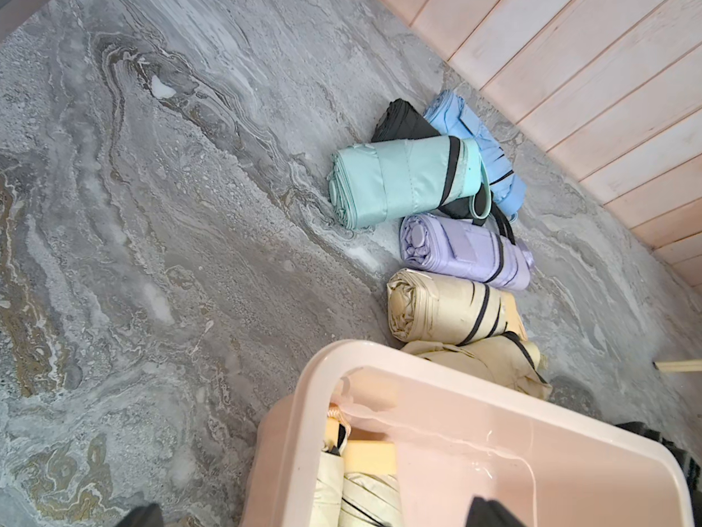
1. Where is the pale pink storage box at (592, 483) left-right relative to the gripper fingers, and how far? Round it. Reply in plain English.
About 0.21 m to the right.
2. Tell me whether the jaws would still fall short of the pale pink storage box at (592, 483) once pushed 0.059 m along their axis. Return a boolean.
true
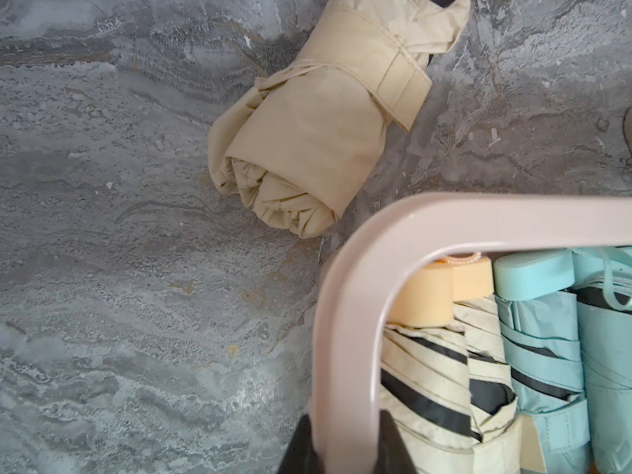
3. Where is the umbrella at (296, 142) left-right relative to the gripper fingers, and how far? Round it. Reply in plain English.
About 0.02 m to the left.
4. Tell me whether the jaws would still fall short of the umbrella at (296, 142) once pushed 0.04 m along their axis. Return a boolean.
true
